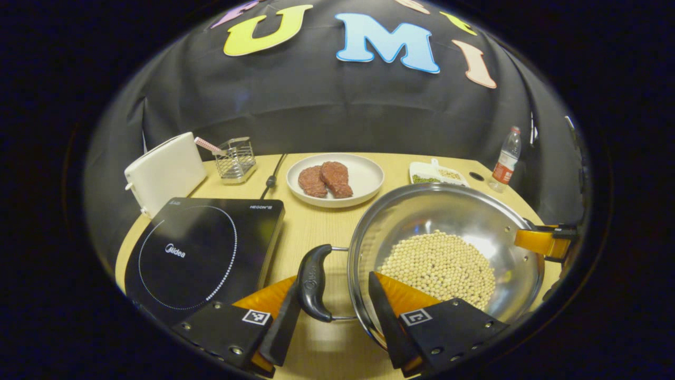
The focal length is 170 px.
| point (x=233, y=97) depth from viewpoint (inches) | 16.2 |
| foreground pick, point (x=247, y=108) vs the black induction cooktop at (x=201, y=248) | black induction cooktop at (x=201, y=248) |
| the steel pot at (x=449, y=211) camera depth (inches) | 8.8 |
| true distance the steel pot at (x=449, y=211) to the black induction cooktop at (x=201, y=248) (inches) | 14.2 |
